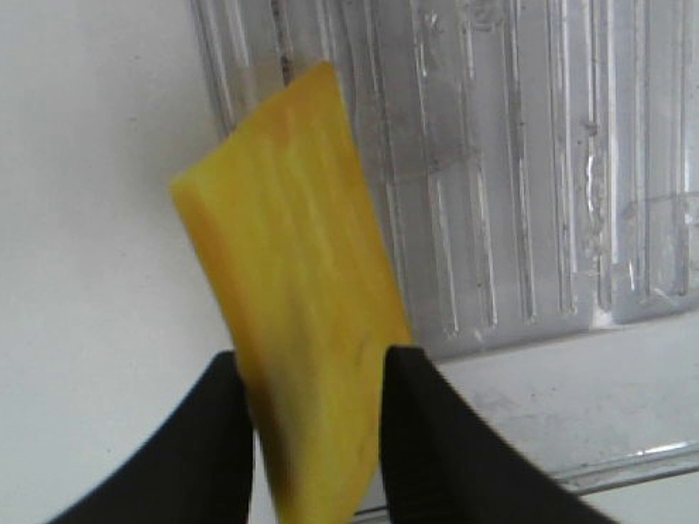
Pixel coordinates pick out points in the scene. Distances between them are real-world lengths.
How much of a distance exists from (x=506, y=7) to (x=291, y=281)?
0.092 meters

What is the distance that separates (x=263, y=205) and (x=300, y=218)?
0.014 meters

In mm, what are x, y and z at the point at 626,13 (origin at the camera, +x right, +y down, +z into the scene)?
(68, -61, 173)

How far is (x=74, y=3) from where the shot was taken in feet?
0.498

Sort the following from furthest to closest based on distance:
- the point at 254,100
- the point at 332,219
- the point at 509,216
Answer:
the point at 509,216
the point at 254,100
the point at 332,219

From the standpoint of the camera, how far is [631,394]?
216 millimetres

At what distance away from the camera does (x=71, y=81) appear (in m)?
0.158

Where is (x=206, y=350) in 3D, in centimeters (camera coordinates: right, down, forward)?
(-3.9, 2.4, 18.9)

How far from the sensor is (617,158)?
7.32 inches

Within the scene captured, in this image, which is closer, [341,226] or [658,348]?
[341,226]

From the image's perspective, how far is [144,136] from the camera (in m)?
0.165

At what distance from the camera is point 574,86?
17.7 centimetres

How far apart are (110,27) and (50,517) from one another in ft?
0.386

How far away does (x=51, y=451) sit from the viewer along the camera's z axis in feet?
0.629

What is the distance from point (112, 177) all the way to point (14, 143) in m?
0.023

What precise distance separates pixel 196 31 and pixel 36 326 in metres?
0.086

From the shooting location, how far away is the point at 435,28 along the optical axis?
166 mm

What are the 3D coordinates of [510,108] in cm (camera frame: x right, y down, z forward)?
(4.1, -3.9, 17.7)

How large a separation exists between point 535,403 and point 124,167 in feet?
0.440

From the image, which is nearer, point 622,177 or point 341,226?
point 341,226

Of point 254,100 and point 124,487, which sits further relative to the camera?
point 254,100

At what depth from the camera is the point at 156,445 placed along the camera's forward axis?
8.7 cm

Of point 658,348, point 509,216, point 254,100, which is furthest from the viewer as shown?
point 658,348
